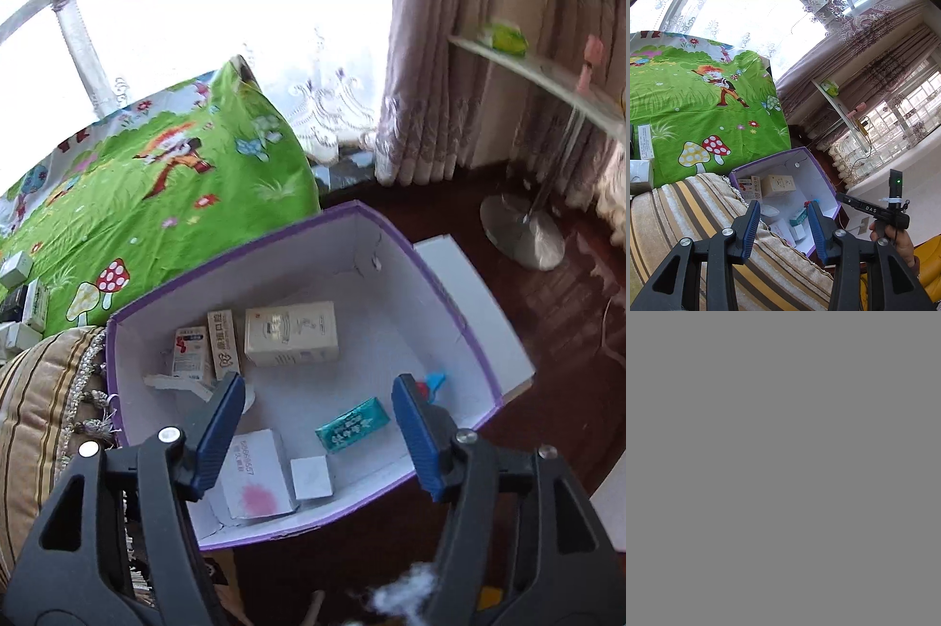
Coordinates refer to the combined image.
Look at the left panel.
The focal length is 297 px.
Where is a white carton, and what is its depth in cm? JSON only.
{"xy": [291, 334], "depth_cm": 29.9}
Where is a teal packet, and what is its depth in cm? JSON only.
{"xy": [352, 425], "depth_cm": 27.3}
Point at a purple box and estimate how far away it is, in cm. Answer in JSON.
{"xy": [460, 318], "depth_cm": 22.3}
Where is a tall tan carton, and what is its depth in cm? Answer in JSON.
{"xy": [225, 343], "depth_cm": 32.5}
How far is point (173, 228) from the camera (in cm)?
31.9
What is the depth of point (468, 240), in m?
1.035
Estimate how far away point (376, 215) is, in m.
0.284
